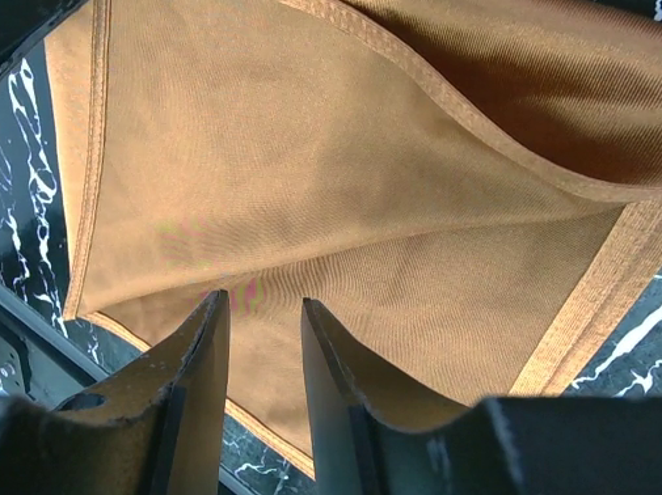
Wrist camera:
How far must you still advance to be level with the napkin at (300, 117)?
~7.1 cm
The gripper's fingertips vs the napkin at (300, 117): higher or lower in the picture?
lower
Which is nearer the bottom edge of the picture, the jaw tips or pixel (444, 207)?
the jaw tips
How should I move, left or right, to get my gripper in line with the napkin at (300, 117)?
right
